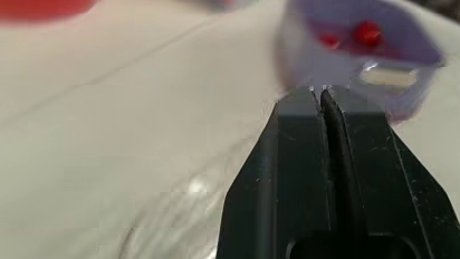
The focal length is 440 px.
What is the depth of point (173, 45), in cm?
44.8
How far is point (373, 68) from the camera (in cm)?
37.7
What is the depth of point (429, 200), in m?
0.062
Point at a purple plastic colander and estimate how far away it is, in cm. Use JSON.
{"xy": [320, 61], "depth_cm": 38.1}
